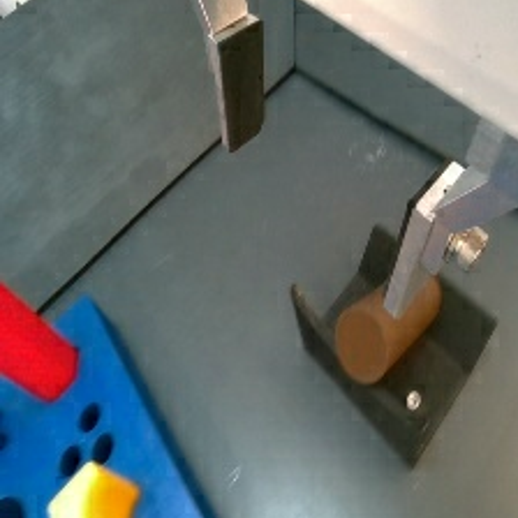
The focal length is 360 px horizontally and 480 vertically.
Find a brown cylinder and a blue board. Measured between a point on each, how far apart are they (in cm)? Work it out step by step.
Brown cylinder: at (368, 338), depth ≈ 23.6 cm
Blue board: at (102, 417), depth ≈ 28.9 cm
Offset across the image ≈ 20.9 cm
Depth offset = 28.9 − 23.6 = 5.3 cm
Total distance = √(offset across the image² + depth offset²) = √(20.9² + 5.3²) = 21.6 cm
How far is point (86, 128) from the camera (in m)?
0.42
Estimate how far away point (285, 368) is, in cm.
33.3
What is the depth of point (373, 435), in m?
0.29
